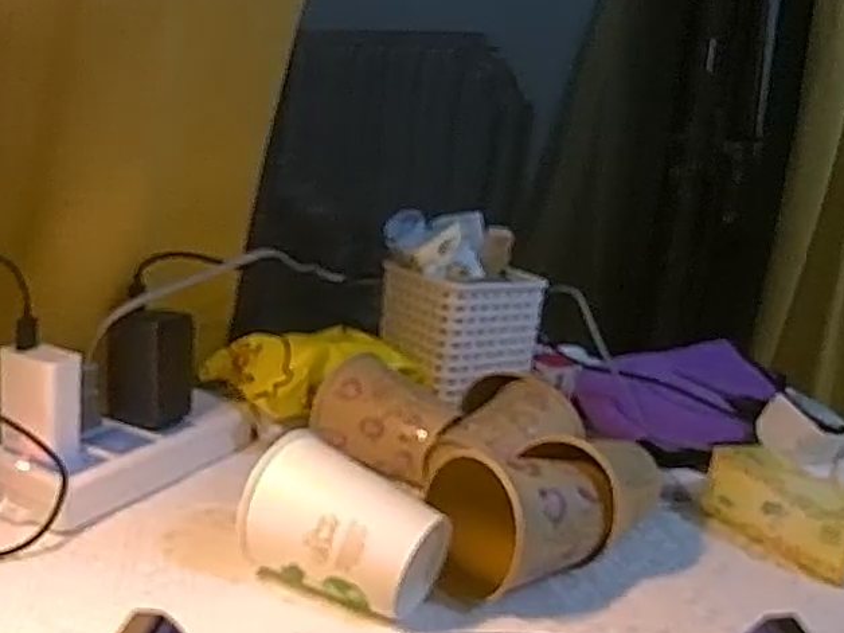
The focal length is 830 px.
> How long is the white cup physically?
3.7 inches
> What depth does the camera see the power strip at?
16.5 inches
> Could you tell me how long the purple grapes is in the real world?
not in view
